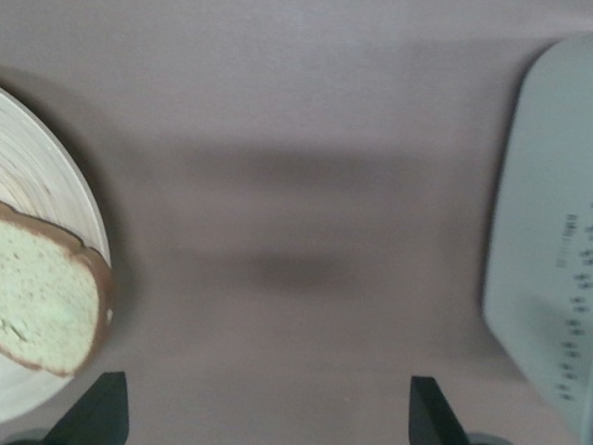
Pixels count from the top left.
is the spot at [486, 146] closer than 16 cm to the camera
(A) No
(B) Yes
A
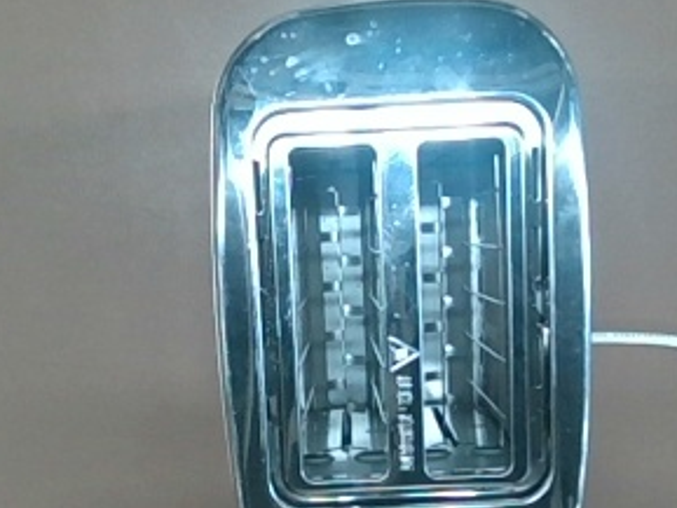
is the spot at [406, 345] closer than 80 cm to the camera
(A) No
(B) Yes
B
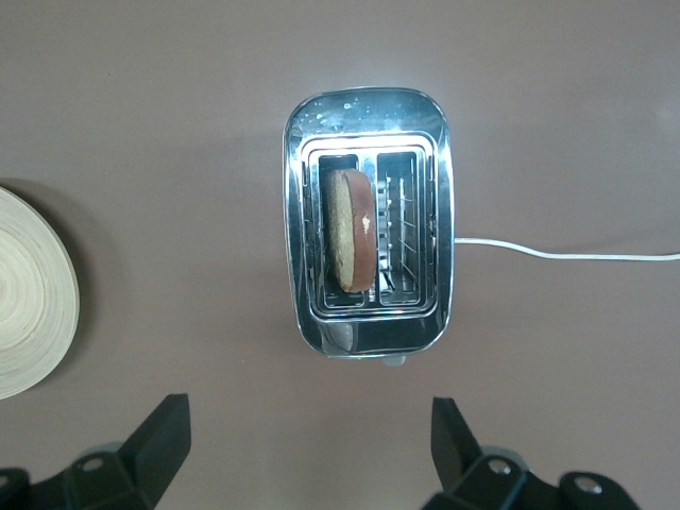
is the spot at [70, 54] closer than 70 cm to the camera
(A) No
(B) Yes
B
